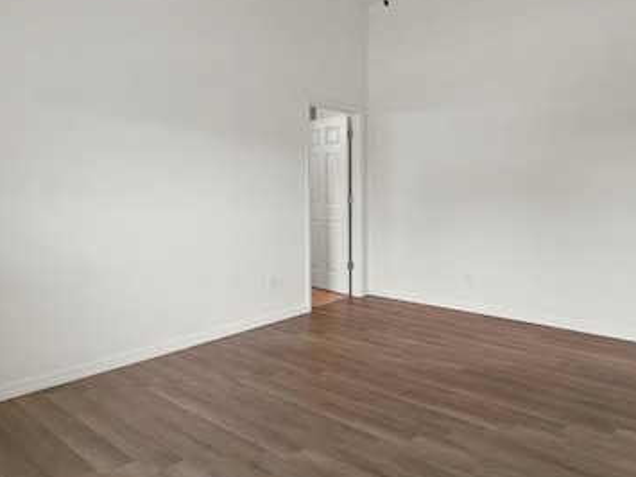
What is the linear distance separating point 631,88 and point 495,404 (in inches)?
108

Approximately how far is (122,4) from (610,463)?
4.04 m

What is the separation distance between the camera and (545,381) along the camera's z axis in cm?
362

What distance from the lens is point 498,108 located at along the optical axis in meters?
4.95

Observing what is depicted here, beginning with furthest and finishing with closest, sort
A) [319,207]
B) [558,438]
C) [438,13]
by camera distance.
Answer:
1. [319,207]
2. [438,13]
3. [558,438]

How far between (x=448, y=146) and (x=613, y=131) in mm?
1471

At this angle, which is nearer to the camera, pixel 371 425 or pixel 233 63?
pixel 371 425

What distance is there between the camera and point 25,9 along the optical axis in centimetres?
334

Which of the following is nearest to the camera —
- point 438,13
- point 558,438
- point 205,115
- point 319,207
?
point 558,438

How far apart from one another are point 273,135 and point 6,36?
7.36 ft

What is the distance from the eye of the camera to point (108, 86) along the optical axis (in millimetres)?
3748

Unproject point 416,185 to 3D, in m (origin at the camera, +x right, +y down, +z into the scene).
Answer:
(1.02, -0.56, 5.61)

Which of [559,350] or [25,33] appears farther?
[559,350]

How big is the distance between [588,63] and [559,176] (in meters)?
0.96

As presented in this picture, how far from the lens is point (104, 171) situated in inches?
149

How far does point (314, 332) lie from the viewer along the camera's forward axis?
4.75m

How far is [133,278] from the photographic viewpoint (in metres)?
4.03

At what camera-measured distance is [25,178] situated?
3429 mm

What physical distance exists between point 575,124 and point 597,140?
22cm

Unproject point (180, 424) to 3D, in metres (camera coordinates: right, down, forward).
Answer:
(-0.76, 1.01, 3.07)

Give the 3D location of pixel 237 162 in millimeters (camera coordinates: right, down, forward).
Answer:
(-693, -663, 4619)

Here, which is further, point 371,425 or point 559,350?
point 559,350

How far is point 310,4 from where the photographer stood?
16.7 feet
